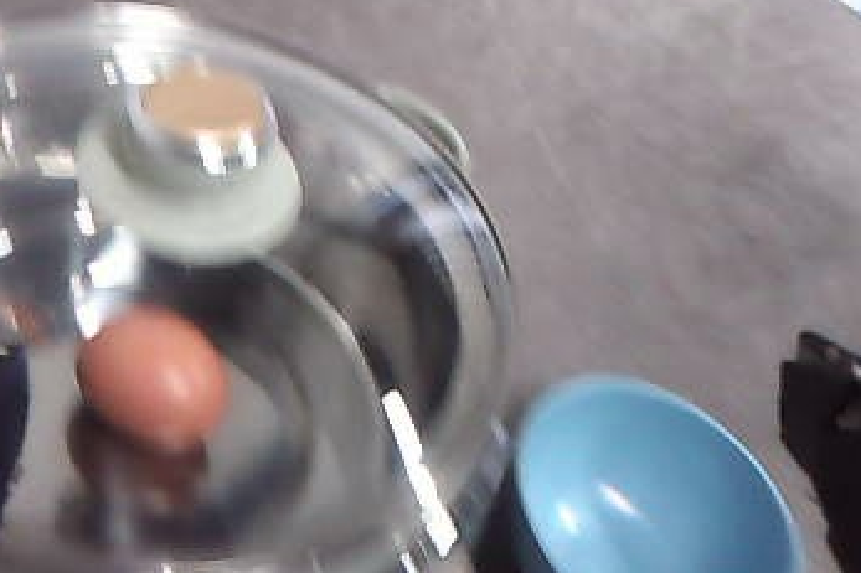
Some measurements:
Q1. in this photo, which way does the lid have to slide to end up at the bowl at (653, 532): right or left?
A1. right

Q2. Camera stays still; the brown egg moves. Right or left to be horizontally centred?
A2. right

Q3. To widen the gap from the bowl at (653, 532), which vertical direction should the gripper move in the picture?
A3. up

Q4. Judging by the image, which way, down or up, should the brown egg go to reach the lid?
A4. up

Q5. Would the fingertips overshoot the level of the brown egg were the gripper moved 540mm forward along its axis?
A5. Yes

